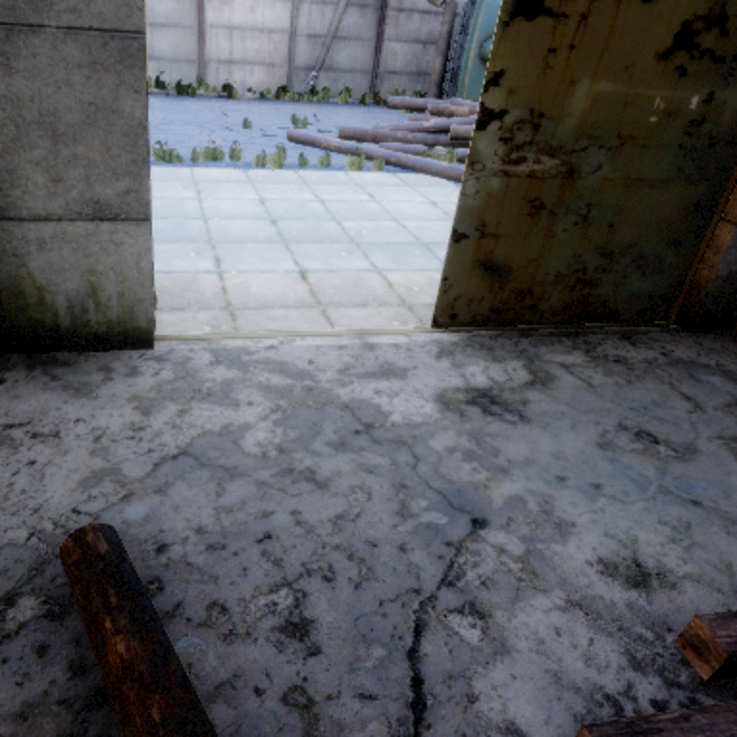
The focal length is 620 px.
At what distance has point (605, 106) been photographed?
569 cm

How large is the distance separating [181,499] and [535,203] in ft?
13.8

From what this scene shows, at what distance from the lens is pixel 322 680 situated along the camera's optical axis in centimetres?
298

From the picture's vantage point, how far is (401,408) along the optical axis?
508 cm

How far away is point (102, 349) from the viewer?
5.11 m

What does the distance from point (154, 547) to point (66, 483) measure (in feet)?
2.67

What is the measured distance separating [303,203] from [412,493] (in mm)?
6914

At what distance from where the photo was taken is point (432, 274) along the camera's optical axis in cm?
799

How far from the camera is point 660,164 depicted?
20.3ft

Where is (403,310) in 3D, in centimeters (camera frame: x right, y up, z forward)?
(34, 65, 693)

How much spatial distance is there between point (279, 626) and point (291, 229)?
6.56 metres

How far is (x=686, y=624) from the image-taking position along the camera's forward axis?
12.1 ft

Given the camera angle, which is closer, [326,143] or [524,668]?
[524,668]

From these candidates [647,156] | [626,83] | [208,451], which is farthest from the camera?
[647,156]

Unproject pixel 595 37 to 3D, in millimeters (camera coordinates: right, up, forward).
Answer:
(1812, 2725, 5328)

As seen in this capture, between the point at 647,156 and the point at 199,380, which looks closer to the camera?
the point at 199,380

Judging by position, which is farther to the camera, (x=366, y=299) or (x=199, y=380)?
(x=366, y=299)

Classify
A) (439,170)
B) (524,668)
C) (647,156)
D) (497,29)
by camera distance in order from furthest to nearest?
(439,170) > (647,156) > (497,29) > (524,668)

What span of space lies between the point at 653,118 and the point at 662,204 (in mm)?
901

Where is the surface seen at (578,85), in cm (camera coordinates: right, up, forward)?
(173, 241, 550)

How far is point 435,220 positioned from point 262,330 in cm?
487

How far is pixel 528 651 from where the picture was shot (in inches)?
132

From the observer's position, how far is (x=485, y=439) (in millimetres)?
4896
